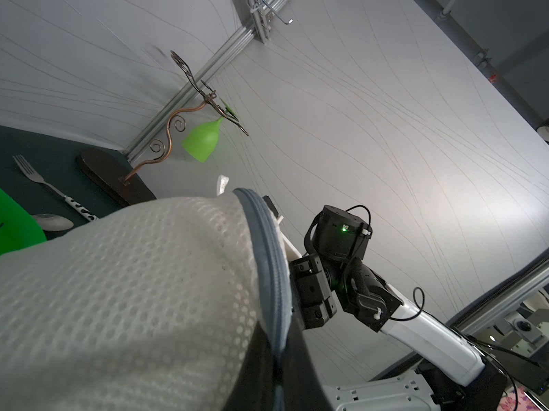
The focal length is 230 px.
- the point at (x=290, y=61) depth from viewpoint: 0.708 meters.
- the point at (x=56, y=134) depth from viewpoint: 0.563 meters.
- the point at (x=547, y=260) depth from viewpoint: 0.598 meters.
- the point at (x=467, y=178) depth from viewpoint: 0.631 meters.
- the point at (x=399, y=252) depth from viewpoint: 0.667 meters.
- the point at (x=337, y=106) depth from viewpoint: 0.685 meters.
